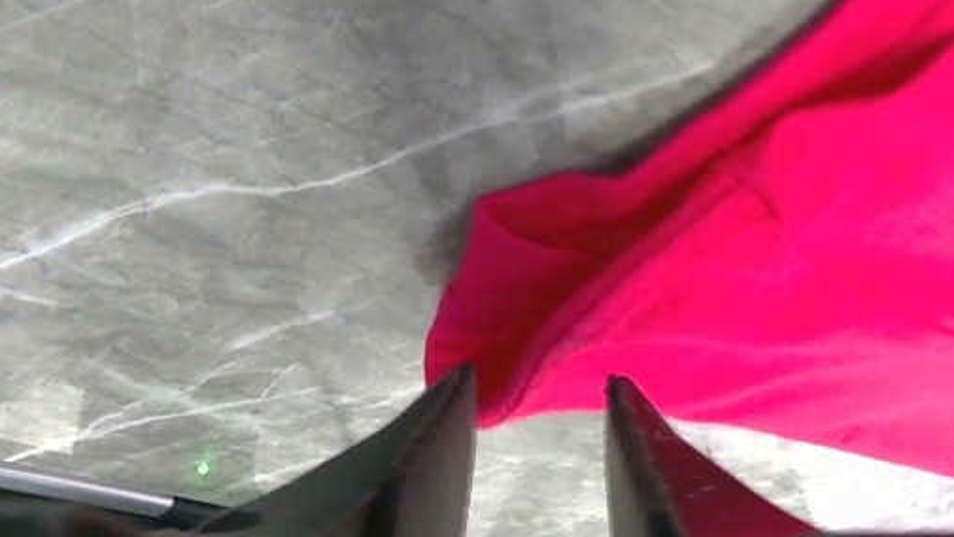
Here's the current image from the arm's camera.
Do I correct left or right to get aligned with the crimson cloth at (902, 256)? Right, judging by the image.
In gripper-forward terms, how far away is the crimson cloth from the tips? Something like 1.5 inches.
